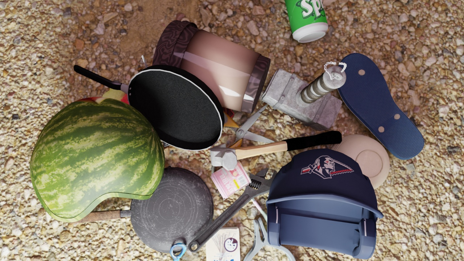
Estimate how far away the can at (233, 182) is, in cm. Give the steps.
Edges: (215, 187), (244, 169)
Real span ≈ 8.0 cm
Span in the image = sqrt((244 - 215)^2 + (187 - 169)^2) = 34 px
Focal length ≈ 330 px
Depth = focal length * real span / span in the image = 330 * 8.0 / 34 = 77.6 cm
